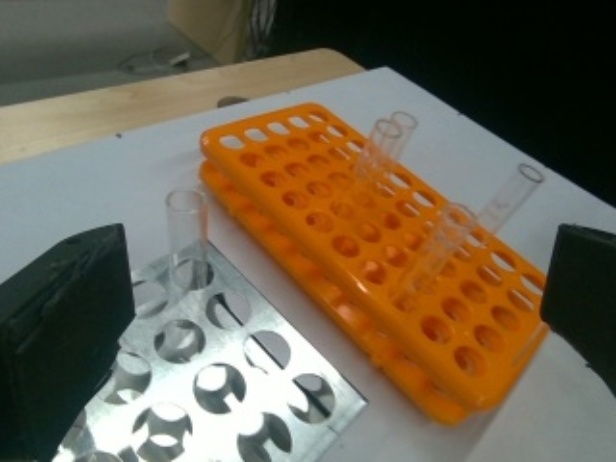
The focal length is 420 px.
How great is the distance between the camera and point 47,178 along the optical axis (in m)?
0.288

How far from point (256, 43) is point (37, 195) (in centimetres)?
163.6

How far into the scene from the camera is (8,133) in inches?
13.24

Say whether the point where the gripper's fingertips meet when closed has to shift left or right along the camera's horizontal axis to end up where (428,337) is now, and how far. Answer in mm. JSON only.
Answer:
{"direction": "right", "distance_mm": 60}

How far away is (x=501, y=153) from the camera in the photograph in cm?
49.1

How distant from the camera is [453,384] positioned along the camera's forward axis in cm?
20.6

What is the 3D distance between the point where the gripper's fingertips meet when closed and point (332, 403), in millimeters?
75

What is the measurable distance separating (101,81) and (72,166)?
4.943 ft

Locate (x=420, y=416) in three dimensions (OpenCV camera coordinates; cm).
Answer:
(6.4, 10.6, 24.0)

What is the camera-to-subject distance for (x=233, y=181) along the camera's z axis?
27.8 centimetres

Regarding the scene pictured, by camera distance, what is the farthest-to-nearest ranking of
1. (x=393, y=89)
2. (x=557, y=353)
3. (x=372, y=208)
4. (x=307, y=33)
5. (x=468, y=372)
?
(x=307, y=33), (x=393, y=89), (x=557, y=353), (x=372, y=208), (x=468, y=372)

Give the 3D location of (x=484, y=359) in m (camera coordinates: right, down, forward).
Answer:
(0.091, 0.066, 0.218)

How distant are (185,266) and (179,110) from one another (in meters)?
0.296

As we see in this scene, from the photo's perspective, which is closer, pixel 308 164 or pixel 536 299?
pixel 536 299

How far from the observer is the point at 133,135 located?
0.344 m

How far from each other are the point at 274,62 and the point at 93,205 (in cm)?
35.7

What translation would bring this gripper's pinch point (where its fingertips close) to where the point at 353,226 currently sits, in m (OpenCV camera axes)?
(0.022, -0.005, 0.151)

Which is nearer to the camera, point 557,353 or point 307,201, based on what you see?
point 307,201

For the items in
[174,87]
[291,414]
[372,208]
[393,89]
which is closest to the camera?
[291,414]

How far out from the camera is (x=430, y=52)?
1161mm

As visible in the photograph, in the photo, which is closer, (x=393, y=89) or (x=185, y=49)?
(x=393, y=89)

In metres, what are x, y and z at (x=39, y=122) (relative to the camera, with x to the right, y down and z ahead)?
(-0.236, -0.096, 0.356)

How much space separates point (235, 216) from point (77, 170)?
12.4 centimetres

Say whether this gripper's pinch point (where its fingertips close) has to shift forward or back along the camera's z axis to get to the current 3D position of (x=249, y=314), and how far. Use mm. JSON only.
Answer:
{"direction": "forward", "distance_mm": 59}

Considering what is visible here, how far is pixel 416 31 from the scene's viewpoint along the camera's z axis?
1.169 m

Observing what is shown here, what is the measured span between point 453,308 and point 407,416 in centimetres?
6.7

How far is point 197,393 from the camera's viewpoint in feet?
0.469
